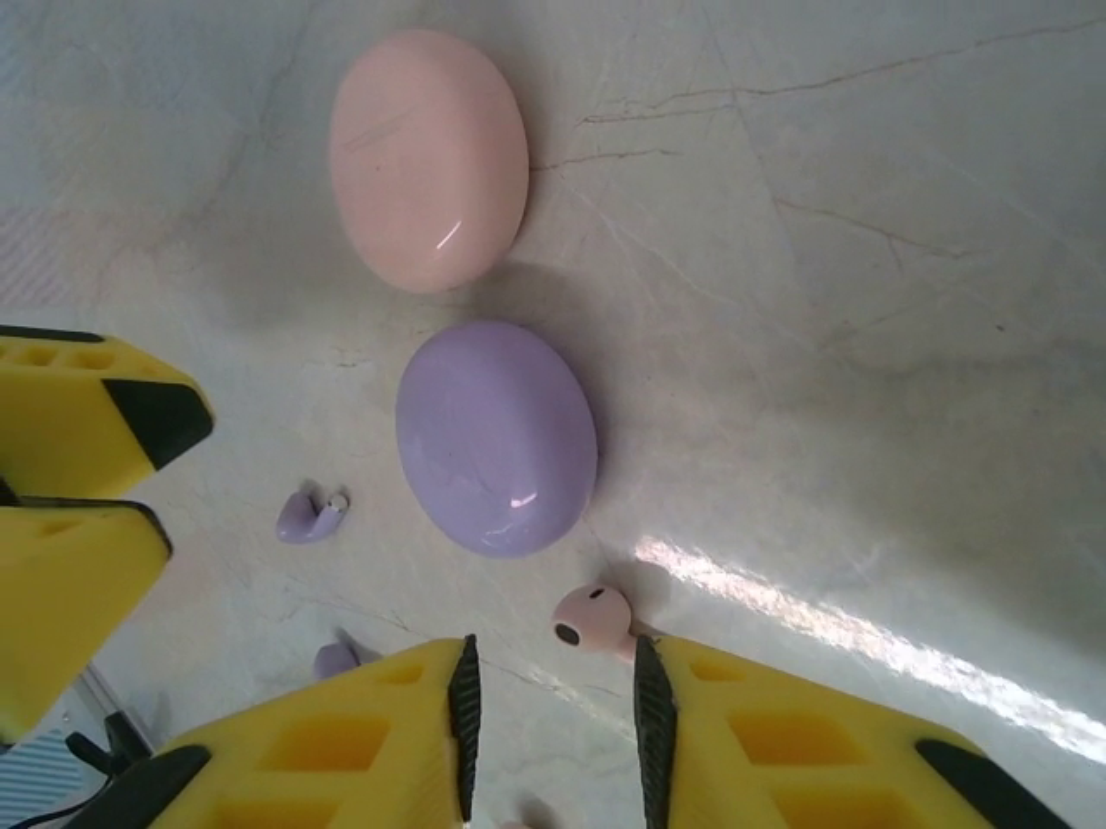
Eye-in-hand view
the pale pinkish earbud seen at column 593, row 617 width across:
16 millimetres.
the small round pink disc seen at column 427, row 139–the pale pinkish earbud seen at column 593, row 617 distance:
95 millimetres.
